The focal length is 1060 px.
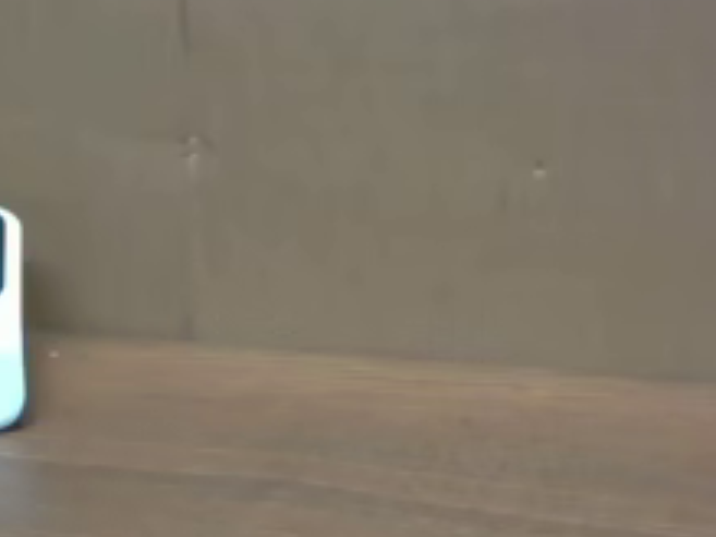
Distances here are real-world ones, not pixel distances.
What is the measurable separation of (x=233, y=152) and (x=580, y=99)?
0.19 meters

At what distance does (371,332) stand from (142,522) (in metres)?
0.22

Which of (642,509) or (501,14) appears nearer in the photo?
(642,509)

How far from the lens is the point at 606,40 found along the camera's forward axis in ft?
1.88

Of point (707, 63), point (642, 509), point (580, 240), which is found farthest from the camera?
point (580, 240)

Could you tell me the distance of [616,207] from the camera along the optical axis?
0.60m

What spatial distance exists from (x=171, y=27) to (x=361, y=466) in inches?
10.41

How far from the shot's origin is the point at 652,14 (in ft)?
1.86

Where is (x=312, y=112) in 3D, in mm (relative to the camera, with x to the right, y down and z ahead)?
(-28, -85, 602)

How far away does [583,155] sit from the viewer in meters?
0.59

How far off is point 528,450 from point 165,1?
0.31 meters

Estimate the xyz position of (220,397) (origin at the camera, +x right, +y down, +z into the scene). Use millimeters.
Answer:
(-77, 72, 582)

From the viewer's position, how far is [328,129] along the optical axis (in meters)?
0.60

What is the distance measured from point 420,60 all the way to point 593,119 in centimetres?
9.4

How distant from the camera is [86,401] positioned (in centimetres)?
56.9

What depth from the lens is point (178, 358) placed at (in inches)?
24.73

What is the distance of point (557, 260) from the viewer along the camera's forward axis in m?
0.61

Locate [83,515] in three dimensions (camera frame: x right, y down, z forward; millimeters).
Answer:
(-124, 111, 460)

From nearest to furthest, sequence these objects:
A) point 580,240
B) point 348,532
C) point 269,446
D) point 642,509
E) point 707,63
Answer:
point 348,532 → point 642,509 → point 269,446 → point 707,63 → point 580,240

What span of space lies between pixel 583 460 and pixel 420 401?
0.10m

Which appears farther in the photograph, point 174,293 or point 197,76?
point 174,293

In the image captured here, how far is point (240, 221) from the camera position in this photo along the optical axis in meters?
0.63

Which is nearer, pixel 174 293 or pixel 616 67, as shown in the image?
pixel 616 67
